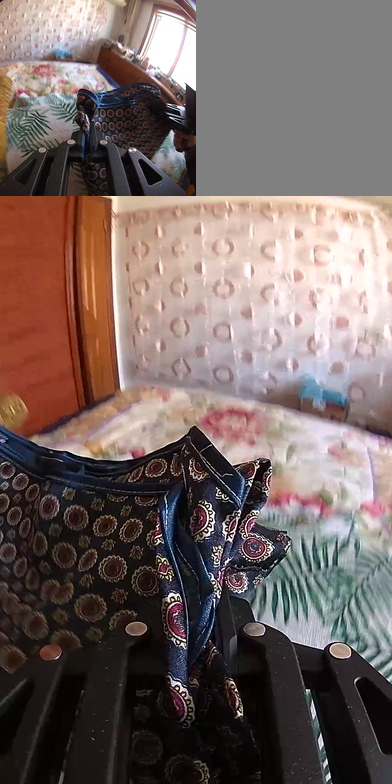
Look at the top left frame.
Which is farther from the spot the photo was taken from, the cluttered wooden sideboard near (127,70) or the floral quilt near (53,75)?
The farther one is the cluttered wooden sideboard.

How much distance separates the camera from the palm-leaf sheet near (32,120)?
The palm-leaf sheet near (32,120) sits about 17.1 centimetres away.

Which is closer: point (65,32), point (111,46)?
Point (65,32) is nearer the lens.

